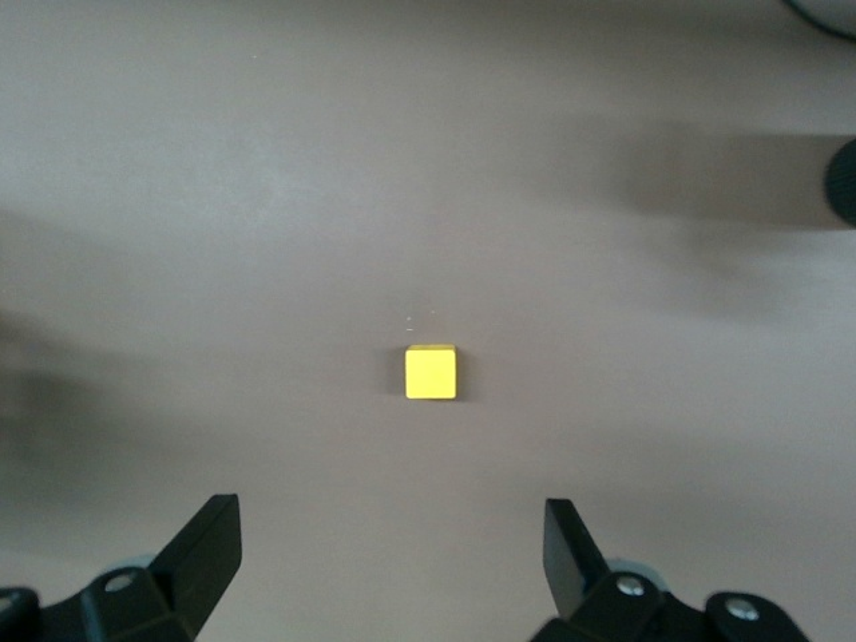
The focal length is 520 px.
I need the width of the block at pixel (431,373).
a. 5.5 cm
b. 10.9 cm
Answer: a
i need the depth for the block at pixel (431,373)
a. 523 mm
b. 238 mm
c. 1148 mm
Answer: a
